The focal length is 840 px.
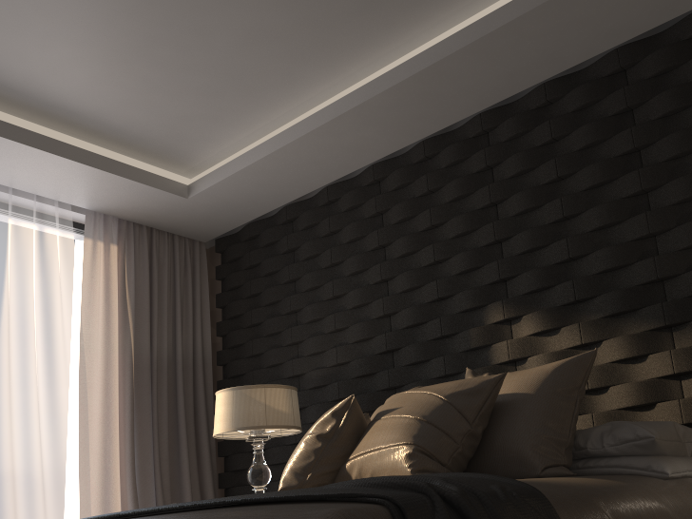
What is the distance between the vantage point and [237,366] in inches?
217

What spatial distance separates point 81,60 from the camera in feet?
13.1

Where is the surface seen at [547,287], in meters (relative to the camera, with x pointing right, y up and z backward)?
(0.94, -0.13, -3.82)

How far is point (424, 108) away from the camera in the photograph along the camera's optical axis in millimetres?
4225

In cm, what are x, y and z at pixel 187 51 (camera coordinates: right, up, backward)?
(-73, 97, -396)

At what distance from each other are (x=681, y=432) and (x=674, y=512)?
58 centimetres

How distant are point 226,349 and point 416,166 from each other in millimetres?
1937

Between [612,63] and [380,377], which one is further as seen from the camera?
[380,377]

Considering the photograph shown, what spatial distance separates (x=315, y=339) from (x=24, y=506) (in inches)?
70.3

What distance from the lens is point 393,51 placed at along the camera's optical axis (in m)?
4.03

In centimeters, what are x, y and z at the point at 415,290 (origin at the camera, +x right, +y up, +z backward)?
(38, -17, -447)

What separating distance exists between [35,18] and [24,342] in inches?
75.9

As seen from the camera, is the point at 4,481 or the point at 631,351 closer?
the point at 631,351

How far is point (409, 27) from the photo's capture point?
384 centimetres

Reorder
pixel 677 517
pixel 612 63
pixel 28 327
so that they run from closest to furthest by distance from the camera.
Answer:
1. pixel 677 517
2. pixel 612 63
3. pixel 28 327

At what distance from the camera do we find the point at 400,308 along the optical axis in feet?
14.8

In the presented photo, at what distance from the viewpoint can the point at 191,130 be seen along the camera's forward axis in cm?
474

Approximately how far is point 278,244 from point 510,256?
186cm

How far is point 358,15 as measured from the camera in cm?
373

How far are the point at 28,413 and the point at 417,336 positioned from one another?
2177 millimetres

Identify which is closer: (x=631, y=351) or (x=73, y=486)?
(x=631, y=351)

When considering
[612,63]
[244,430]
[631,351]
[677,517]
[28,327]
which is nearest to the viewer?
[677,517]

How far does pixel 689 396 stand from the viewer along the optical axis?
10.7 ft
